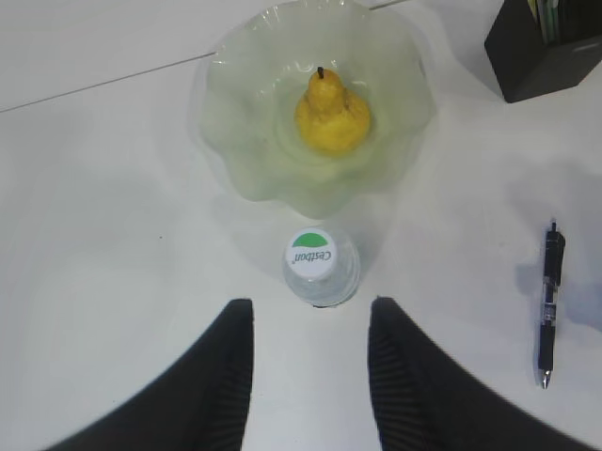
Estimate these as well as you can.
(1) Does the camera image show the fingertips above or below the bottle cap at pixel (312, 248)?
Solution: Below.
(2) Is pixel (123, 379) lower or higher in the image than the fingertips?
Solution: Lower.
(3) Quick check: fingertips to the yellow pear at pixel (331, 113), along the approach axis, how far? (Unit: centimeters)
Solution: 31.5 cm.
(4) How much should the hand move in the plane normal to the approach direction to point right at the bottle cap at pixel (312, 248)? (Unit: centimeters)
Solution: 0.4 cm to the right, then 4.9 cm down.
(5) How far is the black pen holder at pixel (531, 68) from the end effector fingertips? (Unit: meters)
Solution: 0.379 m.
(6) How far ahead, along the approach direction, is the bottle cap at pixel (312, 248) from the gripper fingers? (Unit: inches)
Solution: 6.0 in.
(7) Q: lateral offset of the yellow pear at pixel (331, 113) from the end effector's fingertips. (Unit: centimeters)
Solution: 2.2 cm to the right.
